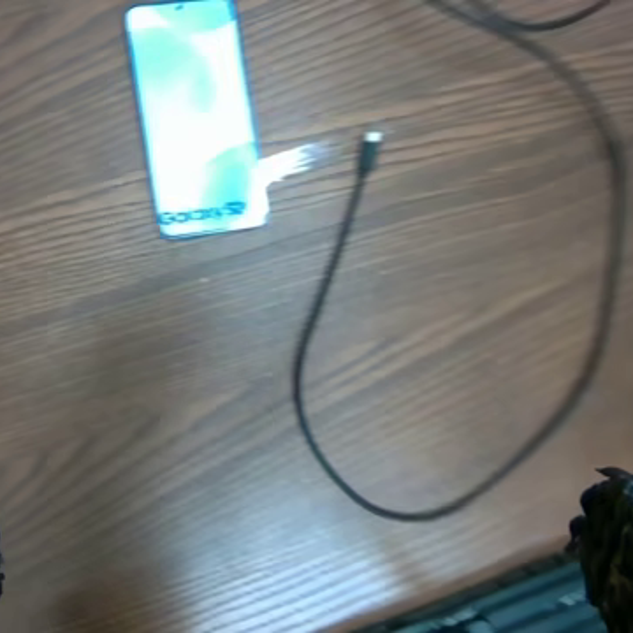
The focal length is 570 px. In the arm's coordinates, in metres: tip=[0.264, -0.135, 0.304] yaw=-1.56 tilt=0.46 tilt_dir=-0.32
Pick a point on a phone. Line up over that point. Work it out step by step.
Phone: pixel (185, 34)
Where the gripper would land: (201, 354)
Gap right in the image ≈ -0.013 m
Gap up in the image ≈ 0.218 m
Image right, in the arm's axes = (cos(yaw), sin(yaw)) = (cos(-1.56), sin(-1.56)) = (0.011, -1.000)
Image up, in the arm's axes = (-sin(yaw), cos(yaw)) = (1.000, 0.011)
Move = gap right * image right + gap up * image up = -0.013 * (0.011, -1.000) + 0.218 * (1.000, 0.011) = (0.218, 0.015) m
New position = tip + move = (0.264, -0.135) + (0.218, 0.015) = (0.482, -0.120) m
Length of the move = sqrt(0.218^2 + 0.015^2) = 0.219 m
Lined up before moving (within 0.02 m)? 0.219 >= 0.02, so no
